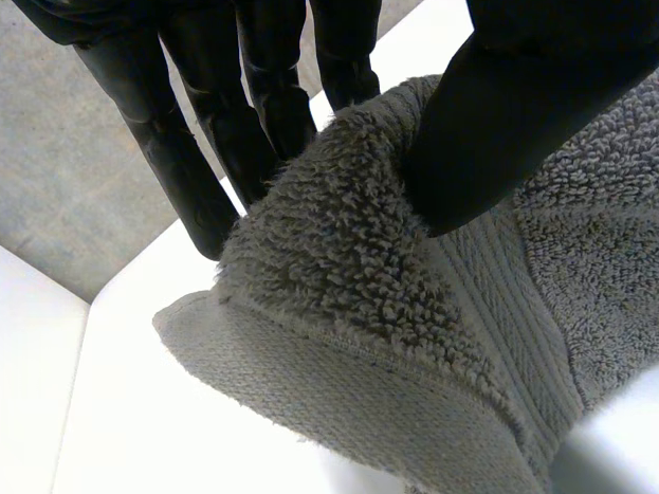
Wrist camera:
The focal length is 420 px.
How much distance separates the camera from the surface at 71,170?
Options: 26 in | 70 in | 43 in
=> 26 in
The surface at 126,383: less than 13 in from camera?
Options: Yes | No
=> No
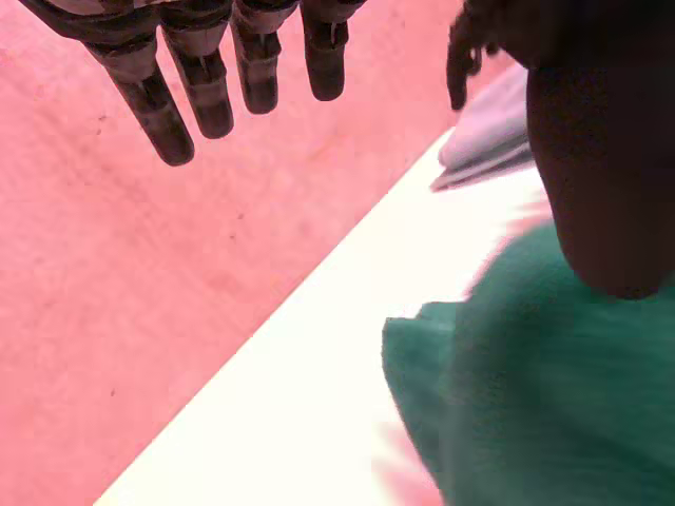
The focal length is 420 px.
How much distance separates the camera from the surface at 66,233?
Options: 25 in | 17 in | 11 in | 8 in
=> 25 in
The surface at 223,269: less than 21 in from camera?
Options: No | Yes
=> No
